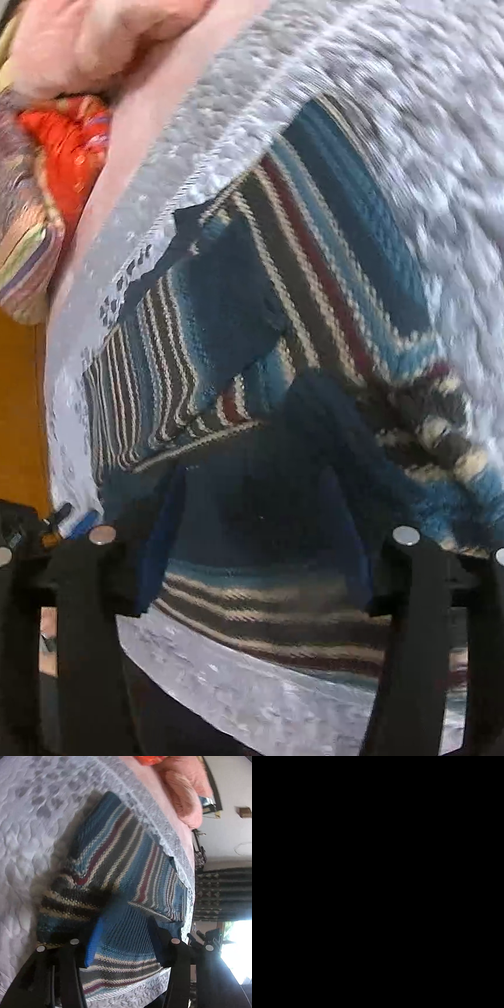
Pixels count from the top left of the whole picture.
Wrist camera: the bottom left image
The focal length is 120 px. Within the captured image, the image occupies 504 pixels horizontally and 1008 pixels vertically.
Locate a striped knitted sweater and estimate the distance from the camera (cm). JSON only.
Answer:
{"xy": [117, 864], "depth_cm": 17.6}

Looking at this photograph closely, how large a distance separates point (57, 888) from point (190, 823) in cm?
88.7

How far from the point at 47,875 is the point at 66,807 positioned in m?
0.101

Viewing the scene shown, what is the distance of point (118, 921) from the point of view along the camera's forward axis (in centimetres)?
18.3

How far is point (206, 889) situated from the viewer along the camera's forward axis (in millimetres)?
2182

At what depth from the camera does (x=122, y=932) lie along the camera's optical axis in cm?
18.6

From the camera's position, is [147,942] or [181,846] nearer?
[147,942]

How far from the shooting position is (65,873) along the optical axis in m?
0.123

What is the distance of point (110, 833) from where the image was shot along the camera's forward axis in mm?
167

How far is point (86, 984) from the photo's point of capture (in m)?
0.116

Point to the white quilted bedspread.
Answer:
[8,833]

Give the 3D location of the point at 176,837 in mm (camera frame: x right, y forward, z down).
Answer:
(237, 506, -213)

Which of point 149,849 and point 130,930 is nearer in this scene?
point 130,930

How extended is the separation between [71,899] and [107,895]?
2.12 inches

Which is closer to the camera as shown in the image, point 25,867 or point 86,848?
point 25,867

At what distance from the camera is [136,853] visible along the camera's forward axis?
8.28 inches

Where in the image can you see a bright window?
(251, 946)

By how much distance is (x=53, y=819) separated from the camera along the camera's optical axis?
4.63 inches

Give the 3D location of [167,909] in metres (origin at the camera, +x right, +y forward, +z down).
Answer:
(0.111, 0.298, 0.072)

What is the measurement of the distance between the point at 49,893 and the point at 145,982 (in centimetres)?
32.9
